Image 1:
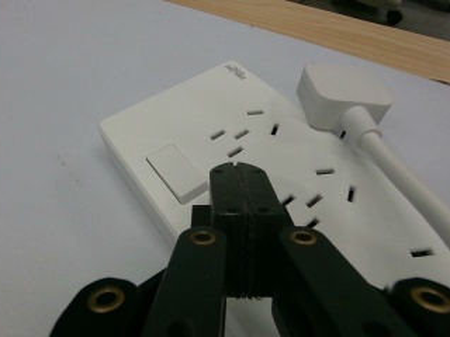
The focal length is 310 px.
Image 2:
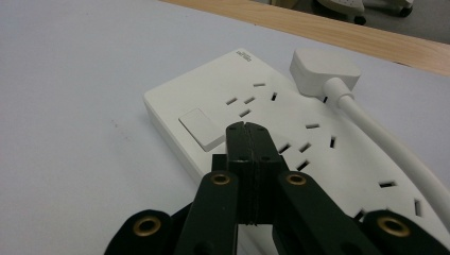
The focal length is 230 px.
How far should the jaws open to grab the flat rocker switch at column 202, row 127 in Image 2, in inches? 0.5 in.
